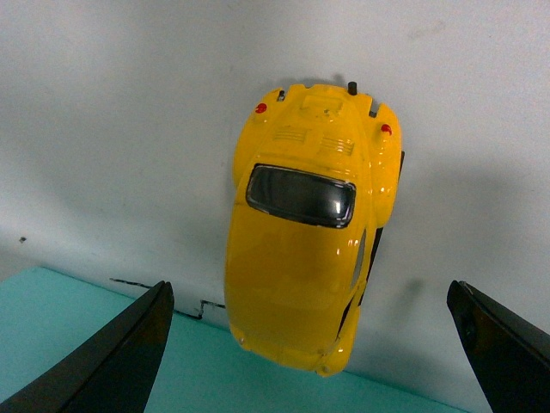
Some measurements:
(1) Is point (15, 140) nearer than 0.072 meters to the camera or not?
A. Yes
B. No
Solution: B
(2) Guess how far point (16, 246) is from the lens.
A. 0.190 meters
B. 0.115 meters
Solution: A
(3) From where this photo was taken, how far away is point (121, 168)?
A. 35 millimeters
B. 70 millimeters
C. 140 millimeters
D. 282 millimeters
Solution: C
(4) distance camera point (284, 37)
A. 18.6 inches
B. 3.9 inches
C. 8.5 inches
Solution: B
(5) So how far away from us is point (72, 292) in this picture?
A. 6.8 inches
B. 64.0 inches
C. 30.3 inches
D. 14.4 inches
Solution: A
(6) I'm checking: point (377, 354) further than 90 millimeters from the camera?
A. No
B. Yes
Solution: B
